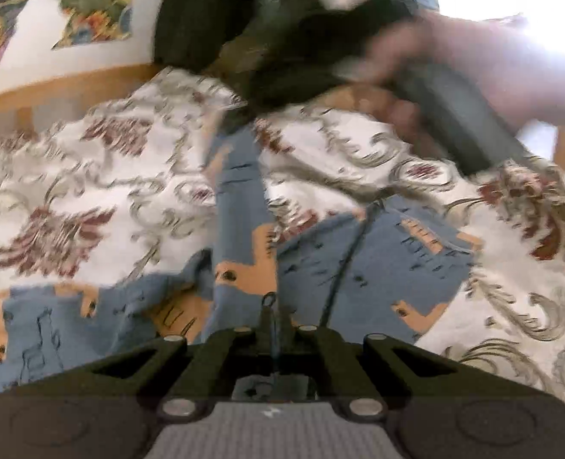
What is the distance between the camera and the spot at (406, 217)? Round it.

Roughly 32 cm.

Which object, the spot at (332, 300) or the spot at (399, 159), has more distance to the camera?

Looks like the spot at (399, 159).

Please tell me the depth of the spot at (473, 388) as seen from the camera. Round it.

Approximately 6 cm.

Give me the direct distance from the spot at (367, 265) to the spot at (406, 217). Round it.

About 9 cm.

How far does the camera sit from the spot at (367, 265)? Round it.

The spot at (367, 265) sits about 27 cm away.

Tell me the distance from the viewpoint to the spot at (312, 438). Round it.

5 cm or so.

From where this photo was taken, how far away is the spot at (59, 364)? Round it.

I'd estimate 16 cm.

